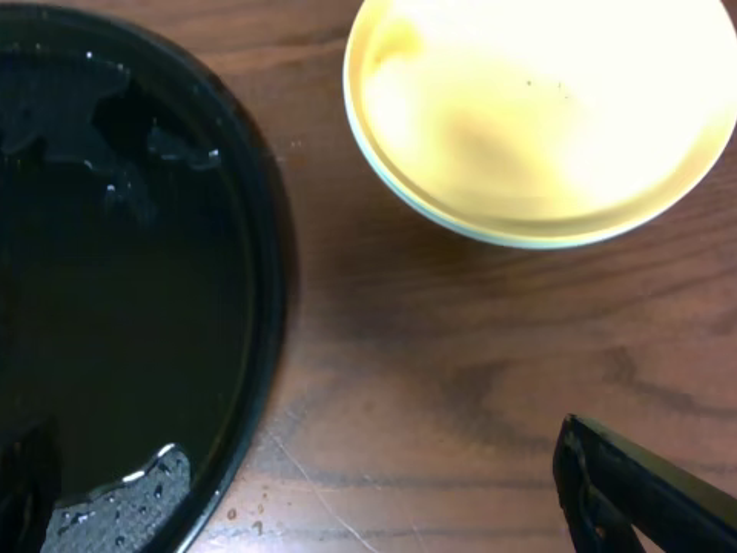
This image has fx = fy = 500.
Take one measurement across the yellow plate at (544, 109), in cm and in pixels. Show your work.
True span ≈ 17.3 cm
Edge pixels: (350, 124), (734, 124)
Span in the image = 734 - 350 = 384 px
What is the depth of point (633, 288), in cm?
24.0
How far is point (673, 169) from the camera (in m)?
0.23
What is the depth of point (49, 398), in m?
0.25
